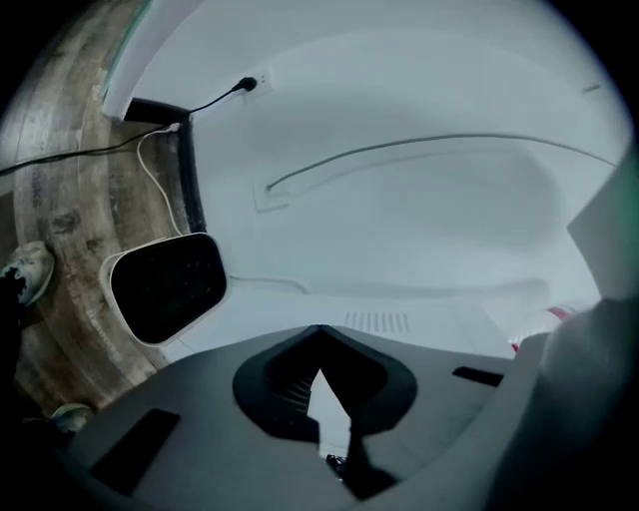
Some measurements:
By my estimate, the point at x=257, y=238 is 361 mm from the camera.
From where the picture was taken, the point at x=369, y=293 is about 323 mm away.
Looking through the camera, the point at x=280, y=133 is about 259 mm away.
Checking the point at x=243, y=270 against the point at x=316, y=215, the one with less depth is the point at x=316, y=215.
The picture puts the point at x=314, y=139 at a depth of 249 mm.
In camera coordinates, the point at x=332, y=132 has a depth of 236 mm.
